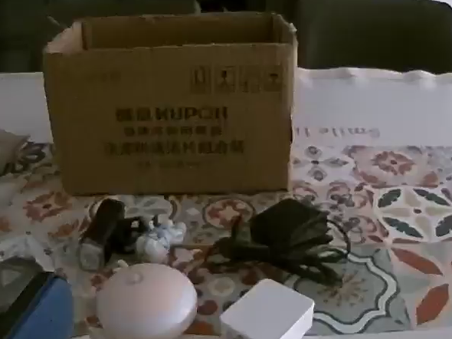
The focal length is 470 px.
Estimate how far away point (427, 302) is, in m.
0.33
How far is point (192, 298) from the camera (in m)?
0.31
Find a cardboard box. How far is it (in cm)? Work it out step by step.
Pixel: (155, 104)
Endpoints: (47, 105), (292, 101)
Size in pixels = sqrt((292 - 47)**2 + (105 - 101)**2) = 245 px
Actual size ~ 22.0 cm
Depth = focal length * actual size / size in pixels = 470 * 22.0 / 245 = 42.2 cm
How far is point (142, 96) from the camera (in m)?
0.40
